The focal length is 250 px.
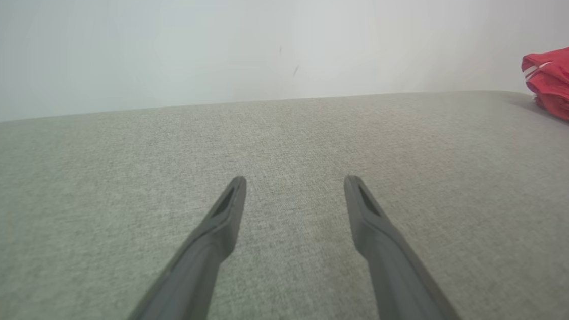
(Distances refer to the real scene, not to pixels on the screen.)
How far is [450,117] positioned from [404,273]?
0.260 meters

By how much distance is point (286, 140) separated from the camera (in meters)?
0.194

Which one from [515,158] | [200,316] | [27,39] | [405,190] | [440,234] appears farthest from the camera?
[27,39]

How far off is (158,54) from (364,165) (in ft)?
1.183

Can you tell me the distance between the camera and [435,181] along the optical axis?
6.17 inches

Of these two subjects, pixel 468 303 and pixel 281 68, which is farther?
pixel 281 68

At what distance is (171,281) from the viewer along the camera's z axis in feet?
0.200

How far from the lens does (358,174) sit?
0.158 meters

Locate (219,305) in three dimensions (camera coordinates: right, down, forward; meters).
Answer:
(-0.024, 0.053, 0.089)

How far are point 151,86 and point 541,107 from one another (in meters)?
0.587

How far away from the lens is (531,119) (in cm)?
27.9

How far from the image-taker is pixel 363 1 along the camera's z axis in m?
0.440

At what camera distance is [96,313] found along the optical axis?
0.084 m

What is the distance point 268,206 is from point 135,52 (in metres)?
0.364

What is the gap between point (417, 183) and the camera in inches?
6.05

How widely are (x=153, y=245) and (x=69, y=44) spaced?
379 millimetres

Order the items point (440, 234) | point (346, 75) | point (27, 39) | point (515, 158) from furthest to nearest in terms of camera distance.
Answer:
point (346, 75), point (27, 39), point (515, 158), point (440, 234)

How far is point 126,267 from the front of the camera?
0.326ft

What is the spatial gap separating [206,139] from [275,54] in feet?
0.988

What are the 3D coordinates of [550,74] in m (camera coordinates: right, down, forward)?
(0.356, -0.115, 0.301)

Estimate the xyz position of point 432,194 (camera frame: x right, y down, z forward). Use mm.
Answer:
(90, 21, 146)

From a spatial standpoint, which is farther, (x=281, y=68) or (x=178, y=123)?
(x=281, y=68)

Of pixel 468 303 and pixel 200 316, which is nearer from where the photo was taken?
pixel 200 316
